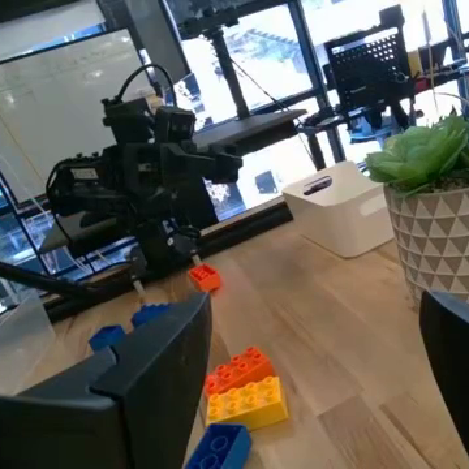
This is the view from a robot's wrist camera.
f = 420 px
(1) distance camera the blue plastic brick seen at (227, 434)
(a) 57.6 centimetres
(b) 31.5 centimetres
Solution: (b) 31.5 centimetres
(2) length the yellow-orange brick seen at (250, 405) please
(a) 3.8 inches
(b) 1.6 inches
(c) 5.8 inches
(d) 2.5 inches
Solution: (d) 2.5 inches
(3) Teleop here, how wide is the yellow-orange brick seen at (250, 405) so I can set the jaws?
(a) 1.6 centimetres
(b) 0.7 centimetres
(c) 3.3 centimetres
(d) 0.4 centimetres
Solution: (c) 3.3 centimetres
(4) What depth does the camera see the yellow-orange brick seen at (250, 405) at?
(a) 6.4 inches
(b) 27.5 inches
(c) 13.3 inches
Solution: (c) 13.3 inches
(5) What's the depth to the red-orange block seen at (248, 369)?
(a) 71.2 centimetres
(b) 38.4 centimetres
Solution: (b) 38.4 centimetres
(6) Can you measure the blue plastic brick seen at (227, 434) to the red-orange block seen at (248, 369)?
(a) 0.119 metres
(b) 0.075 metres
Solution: (b) 0.075 metres
